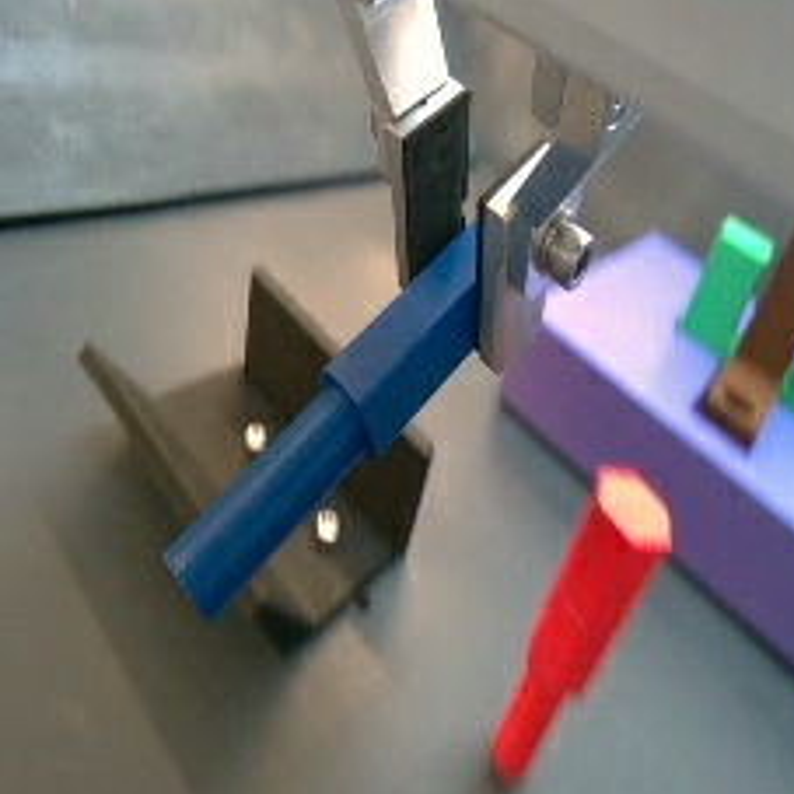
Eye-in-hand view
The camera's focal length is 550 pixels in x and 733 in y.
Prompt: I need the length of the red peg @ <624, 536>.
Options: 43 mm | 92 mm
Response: 92 mm

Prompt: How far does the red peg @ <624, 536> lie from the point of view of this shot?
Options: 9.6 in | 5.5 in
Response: 5.5 in

